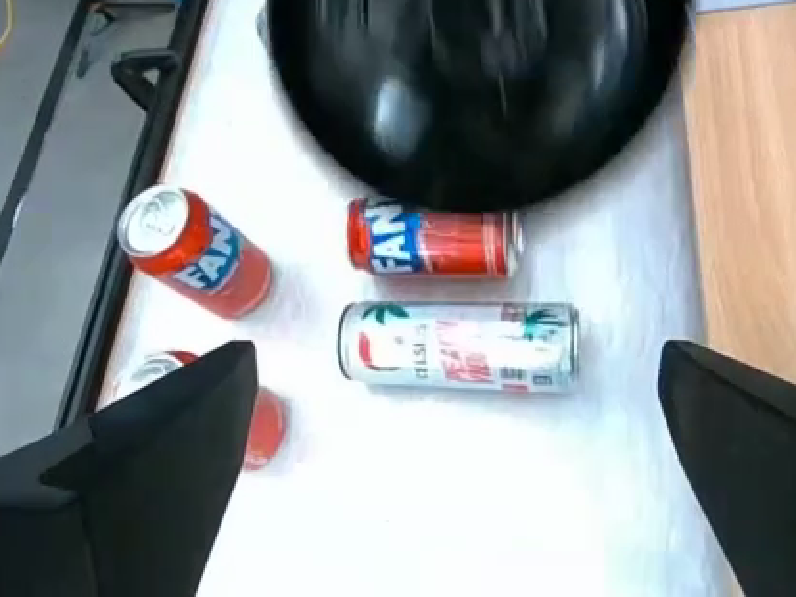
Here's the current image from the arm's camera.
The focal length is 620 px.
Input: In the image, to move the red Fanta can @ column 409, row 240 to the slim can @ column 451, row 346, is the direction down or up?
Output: Down
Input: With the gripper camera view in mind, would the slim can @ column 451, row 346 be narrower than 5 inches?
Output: Yes
